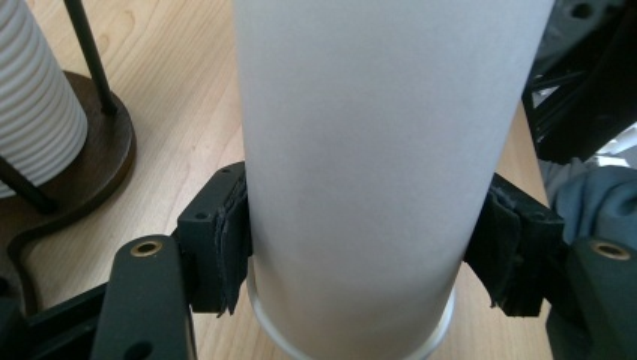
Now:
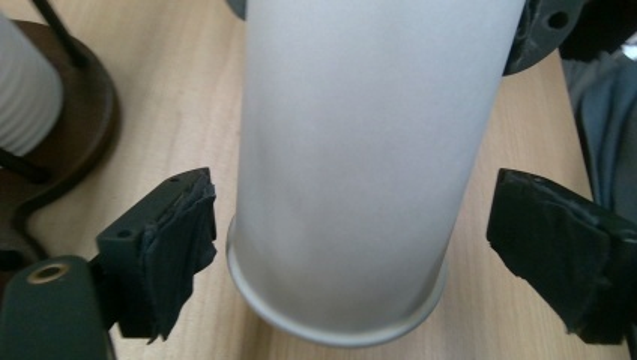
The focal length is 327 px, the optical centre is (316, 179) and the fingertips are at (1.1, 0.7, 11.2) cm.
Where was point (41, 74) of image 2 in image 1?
[74, 112]
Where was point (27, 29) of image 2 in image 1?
[71, 78]
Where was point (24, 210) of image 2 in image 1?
[23, 238]
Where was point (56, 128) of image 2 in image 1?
[74, 164]
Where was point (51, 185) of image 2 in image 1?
[57, 217]
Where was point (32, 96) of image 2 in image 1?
[61, 133]
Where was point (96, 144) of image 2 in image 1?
[107, 184]
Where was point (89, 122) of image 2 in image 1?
[105, 163]
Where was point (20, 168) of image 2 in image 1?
[33, 197]
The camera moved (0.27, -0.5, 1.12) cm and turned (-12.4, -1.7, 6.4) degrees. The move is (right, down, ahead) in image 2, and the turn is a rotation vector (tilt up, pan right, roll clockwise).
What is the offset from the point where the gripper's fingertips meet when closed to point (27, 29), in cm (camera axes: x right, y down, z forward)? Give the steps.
In image 1: (71, 78)
Lens distortion: small, but there's too little parallax to triangulate reliably
Depth ≈ 17.1 cm
Right of the camera ≈ -15.3 cm
Down from the camera ≈ -7.9 cm
From the fingertips = (right, down, depth) - fingertips = (-15.3, -7.9, 17.1) - (1.1, 0.7, 11.2) = (-16.4, -8.6, 5.9) cm
Is that point where the fingertips would close? no
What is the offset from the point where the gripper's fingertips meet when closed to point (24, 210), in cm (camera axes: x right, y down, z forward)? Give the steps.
In image 1: (23, 238)
Lens distortion: small
Corrected for the turn = (23, 238) rotated by (12.4, 1.7, -6.4) degrees = (51, 196)
Parallax in x = 51 - 24 = 27 px
Pixels from centre = 51 - 316 = -265 px
Depth = (focal length * move right - pixels from centre * move ahead) / parallax = (327 * 0.27 - (-265) * 1.12) / 27 = (88.29 - (-296.8)) / 27 = 385.09 / 27 = 14.3 cm
Right of the camera ≈ -13.0 cm
Down from the camera ≈ 1.4 cm
From the fingertips = (right, down, depth) - fingertips = (-13.0, 1.4, 14.3) - (1.1, 0.7, 11.2) = (-14.1, 0.7, 3.1) cm
Is that point where the fingertips would close? no
